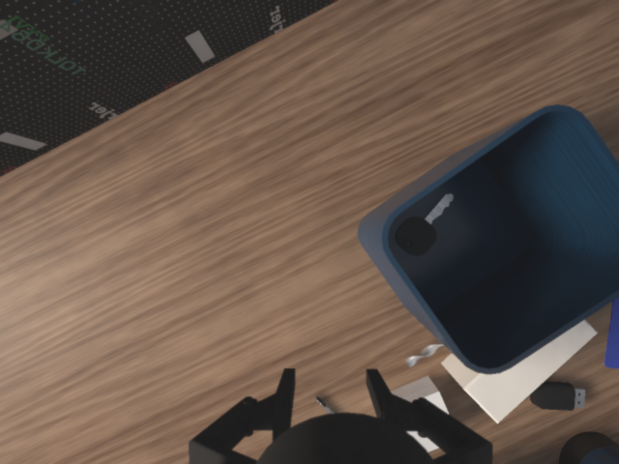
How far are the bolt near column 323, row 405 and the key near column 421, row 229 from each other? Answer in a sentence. The actual distance between the bolt near column 323, row 405 and the key near column 421, row 229 is close to 15.6 cm.
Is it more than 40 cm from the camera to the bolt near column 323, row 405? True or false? false
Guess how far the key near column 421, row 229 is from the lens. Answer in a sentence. From the look of it, the key near column 421, row 229 is 21.8 cm from the camera.
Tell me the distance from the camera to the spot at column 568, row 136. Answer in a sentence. The image puts the spot at column 568, row 136 at a depth of 14.6 cm.
